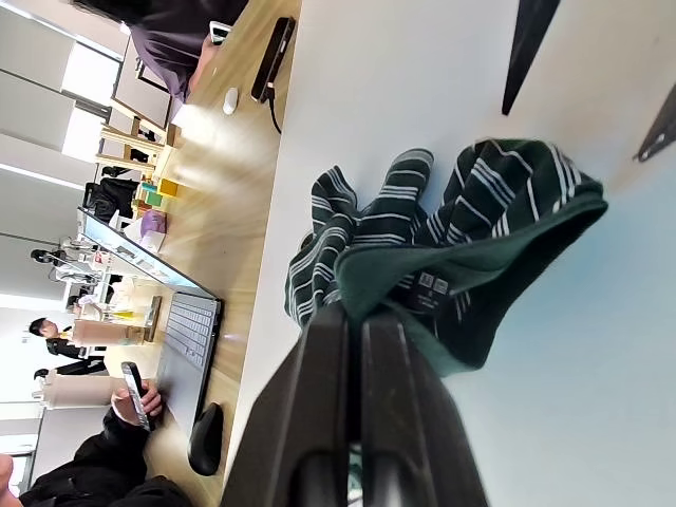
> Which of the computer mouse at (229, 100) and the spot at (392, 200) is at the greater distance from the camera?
The computer mouse at (229, 100).
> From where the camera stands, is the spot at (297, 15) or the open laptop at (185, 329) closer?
The spot at (297, 15).
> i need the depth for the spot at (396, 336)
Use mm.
71 millimeters.
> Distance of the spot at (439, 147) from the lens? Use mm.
251 millimeters.
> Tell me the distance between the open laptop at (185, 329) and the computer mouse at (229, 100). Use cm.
49 centimeters.
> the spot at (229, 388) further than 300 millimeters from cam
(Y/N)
Y.
